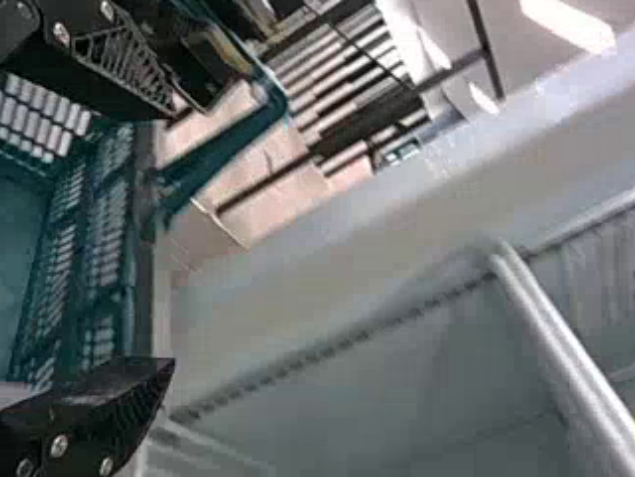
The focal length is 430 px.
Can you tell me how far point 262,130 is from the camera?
10.90 inches

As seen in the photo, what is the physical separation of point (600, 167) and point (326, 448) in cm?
35.7

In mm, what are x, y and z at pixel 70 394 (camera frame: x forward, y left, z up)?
(135, 77, -48)

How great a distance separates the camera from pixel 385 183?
10.40 inches

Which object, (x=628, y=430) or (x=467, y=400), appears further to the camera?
(x=467, y=400)

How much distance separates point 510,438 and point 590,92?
1.352 feet

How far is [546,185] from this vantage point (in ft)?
0.828

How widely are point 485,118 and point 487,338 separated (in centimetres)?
18.2

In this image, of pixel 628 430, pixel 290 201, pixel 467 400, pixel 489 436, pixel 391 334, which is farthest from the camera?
pixel 290 201

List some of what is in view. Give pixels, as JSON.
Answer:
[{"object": "basket", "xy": [6, 277]}]

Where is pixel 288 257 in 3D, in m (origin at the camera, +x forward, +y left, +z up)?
(0.279, 0.018, -0.012)

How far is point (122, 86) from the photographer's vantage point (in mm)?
142

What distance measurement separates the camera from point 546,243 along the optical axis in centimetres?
28.0

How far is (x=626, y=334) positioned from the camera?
15.10 inches

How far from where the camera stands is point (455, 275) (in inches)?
11.31

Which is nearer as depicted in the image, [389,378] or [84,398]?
[84,398]

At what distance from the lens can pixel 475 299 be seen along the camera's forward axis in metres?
0.304

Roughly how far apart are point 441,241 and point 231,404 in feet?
0.699
